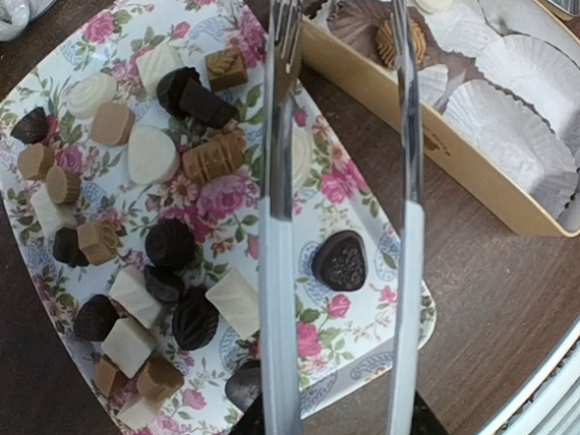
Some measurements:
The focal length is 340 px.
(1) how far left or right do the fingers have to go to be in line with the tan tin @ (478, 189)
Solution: 8.0 cm right
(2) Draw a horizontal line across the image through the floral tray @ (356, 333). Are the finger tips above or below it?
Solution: below
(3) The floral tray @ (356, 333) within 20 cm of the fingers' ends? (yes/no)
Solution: yes
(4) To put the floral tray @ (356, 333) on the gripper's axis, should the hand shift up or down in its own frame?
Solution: down
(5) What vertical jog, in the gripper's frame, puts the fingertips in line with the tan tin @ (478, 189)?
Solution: 3.2 cm up
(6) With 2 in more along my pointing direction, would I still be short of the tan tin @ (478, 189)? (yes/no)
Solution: yes
